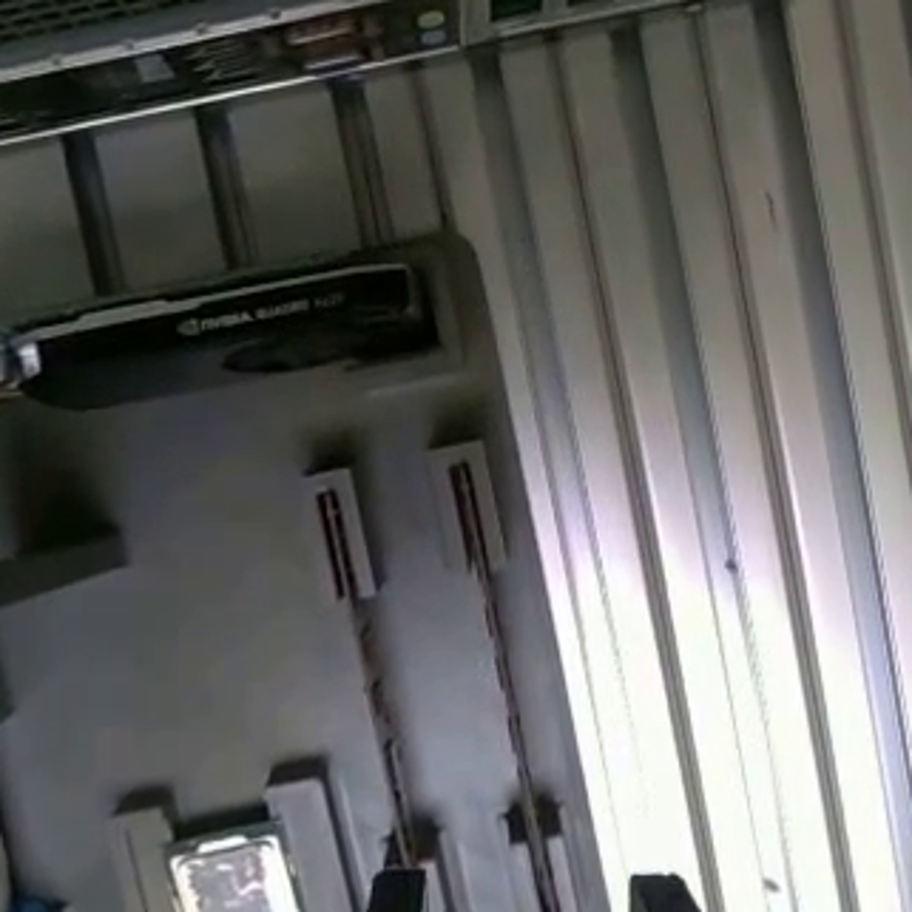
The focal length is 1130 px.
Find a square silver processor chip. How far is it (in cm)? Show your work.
Position in the image: (234, 879)
Endpoints: (181, 905), (295, 880)
Size in pixels = √((295 - 181)² + (905 - 880)²) = 117 px
Actual size ≈ 3.4 cm
Distance = focal length × actual size / size in pixels = 1130 × 3.4 / 117 = 32.8 cm
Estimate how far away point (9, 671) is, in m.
0.325
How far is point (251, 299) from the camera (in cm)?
24.1
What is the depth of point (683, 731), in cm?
32.9
